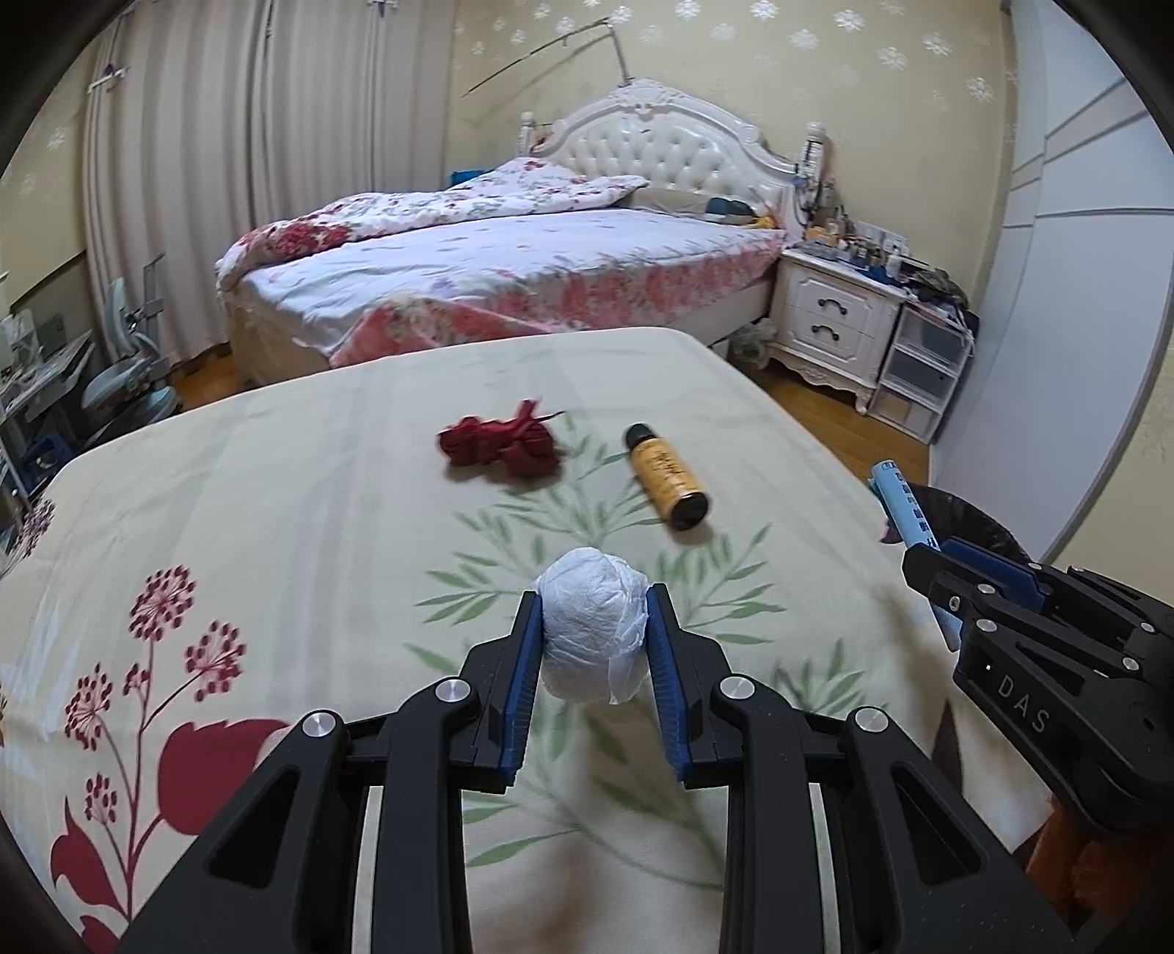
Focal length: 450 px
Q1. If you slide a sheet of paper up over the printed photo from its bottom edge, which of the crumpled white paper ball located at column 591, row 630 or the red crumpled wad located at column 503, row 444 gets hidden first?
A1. the crumpled white paper ball

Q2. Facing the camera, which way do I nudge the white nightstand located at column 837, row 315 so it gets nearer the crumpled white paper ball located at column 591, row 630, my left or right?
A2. right

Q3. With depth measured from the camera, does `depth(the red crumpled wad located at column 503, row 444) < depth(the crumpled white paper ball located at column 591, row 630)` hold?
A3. no

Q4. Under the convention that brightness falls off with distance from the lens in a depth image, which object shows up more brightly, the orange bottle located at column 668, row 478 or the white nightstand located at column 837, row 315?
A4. the orange bottle

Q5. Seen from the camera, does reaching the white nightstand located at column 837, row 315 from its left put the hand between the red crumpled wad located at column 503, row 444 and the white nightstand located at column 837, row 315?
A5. yes

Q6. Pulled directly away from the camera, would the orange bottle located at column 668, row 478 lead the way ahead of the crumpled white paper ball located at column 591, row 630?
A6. yes

